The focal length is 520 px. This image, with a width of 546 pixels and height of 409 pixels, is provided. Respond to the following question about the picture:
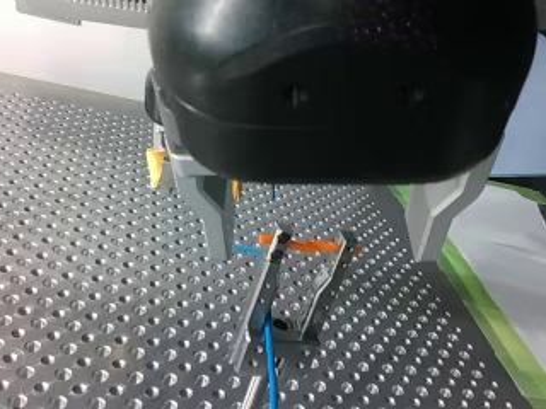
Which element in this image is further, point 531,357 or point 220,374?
point 531,357

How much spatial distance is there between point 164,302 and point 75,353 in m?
0.07

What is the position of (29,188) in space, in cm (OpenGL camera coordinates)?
(-21.0, 1.4, -45.5)

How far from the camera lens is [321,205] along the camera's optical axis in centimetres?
58.9

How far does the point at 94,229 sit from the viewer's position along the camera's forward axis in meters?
0.43

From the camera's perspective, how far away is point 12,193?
1.448 feet

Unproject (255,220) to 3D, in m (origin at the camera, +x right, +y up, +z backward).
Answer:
(-0.018, -0.016, -0.515)

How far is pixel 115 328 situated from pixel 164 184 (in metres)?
0.10

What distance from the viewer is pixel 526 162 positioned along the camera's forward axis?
939 millimetres

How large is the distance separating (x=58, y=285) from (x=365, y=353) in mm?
227

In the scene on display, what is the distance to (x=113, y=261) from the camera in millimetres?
399

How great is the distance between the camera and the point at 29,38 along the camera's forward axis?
0.69 meters

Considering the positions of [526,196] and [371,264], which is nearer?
[371,264]

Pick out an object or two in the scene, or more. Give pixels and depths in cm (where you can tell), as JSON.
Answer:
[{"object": "blue cable", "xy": [270, 358]}, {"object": "orange clip", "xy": [306, 246], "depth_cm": 17.9}, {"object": "thin post", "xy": [263, 288], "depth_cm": 18.3}]

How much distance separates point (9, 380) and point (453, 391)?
11.60 inches

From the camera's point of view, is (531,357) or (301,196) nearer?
(531,357)

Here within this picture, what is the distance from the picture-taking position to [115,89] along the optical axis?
73.7 centimetres

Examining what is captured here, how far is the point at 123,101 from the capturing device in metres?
0.70
